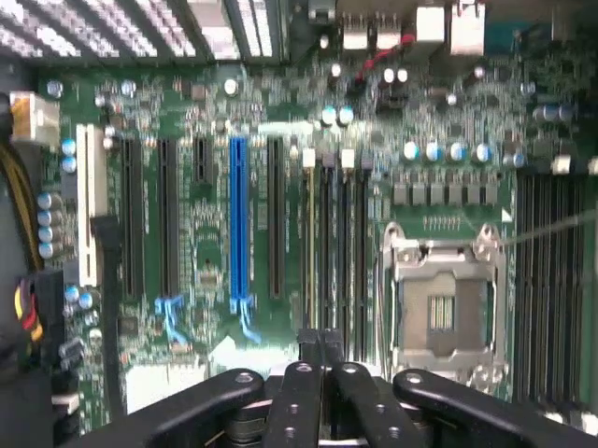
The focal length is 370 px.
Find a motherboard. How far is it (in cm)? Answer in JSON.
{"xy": [312, 193], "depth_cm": 20.6}
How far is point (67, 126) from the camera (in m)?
0.209
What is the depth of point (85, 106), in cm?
20.9
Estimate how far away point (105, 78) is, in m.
0.209
